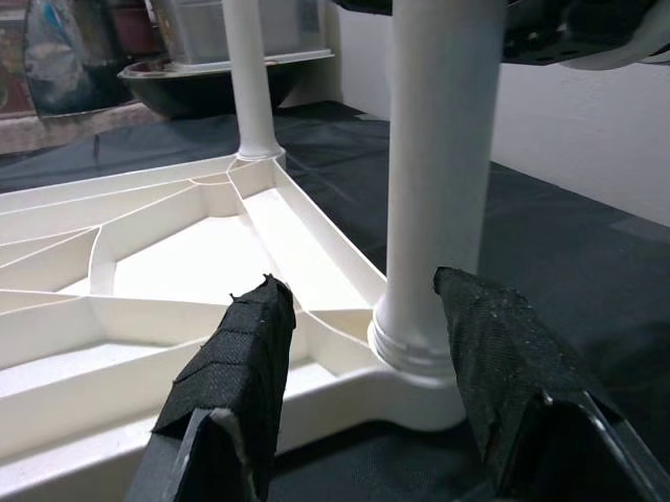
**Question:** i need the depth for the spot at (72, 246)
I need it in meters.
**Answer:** About 0.294 m

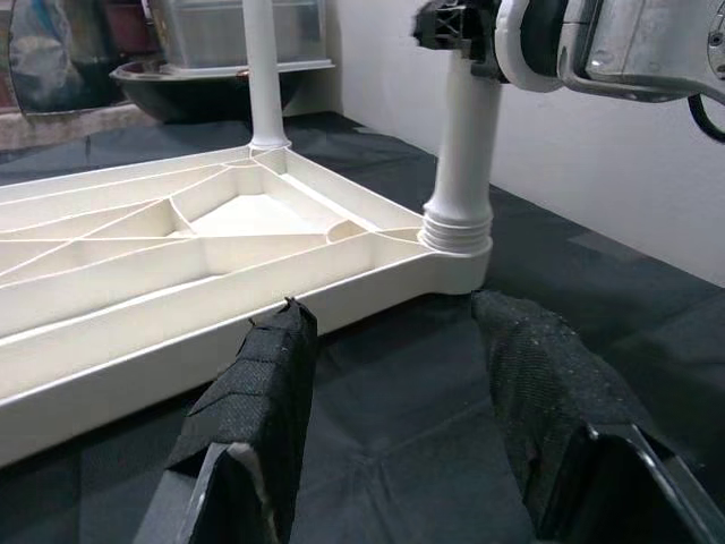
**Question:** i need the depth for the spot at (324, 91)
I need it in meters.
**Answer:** About 0.906 m

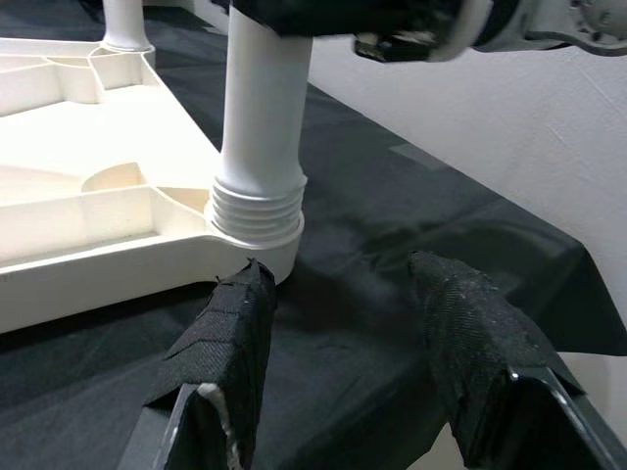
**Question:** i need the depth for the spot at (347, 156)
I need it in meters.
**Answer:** About 0.433 m

